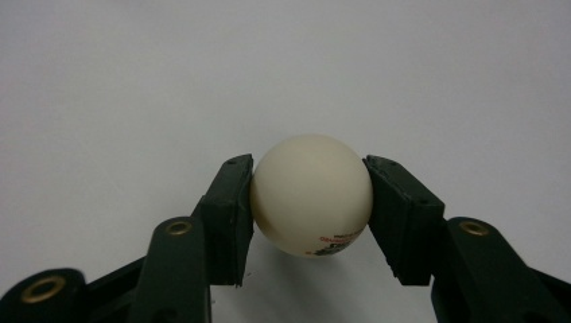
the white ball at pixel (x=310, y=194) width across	0.035 metres
